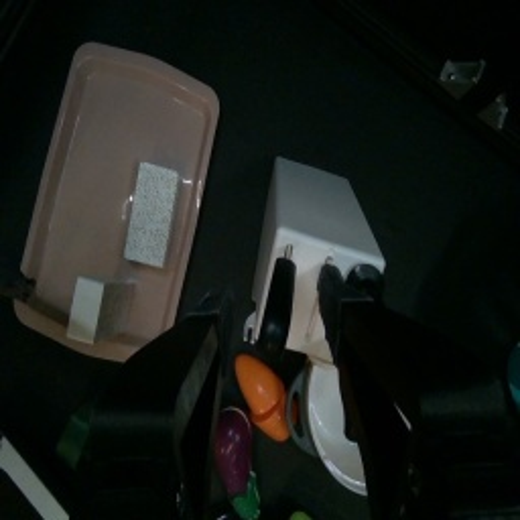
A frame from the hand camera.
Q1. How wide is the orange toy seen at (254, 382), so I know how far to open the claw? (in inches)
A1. ~1.4 in

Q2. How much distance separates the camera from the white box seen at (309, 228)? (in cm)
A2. ~20.5 cm

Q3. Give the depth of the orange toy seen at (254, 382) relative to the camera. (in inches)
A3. ~11.5 in

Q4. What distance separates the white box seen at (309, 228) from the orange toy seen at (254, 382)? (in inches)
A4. ~5.5 in

